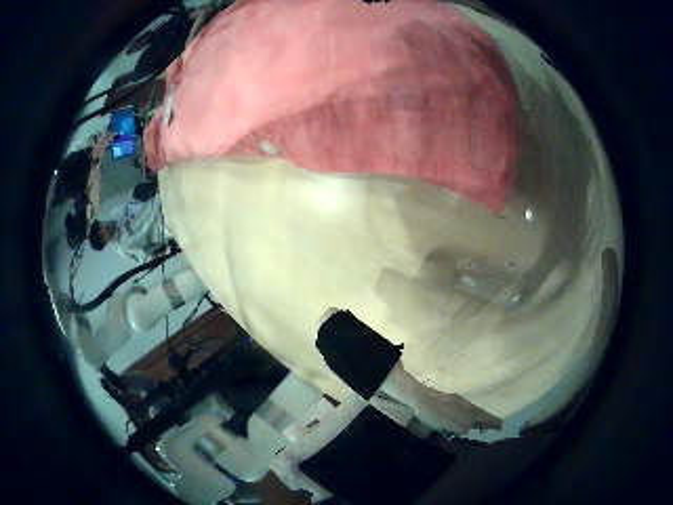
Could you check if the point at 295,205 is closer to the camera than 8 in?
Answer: yes
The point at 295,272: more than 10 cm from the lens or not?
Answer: yes
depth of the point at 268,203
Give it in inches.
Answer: 4.9
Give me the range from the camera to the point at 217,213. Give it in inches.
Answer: 6.9
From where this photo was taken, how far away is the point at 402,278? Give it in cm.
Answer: 9.2
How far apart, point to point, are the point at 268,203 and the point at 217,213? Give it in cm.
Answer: 11.0
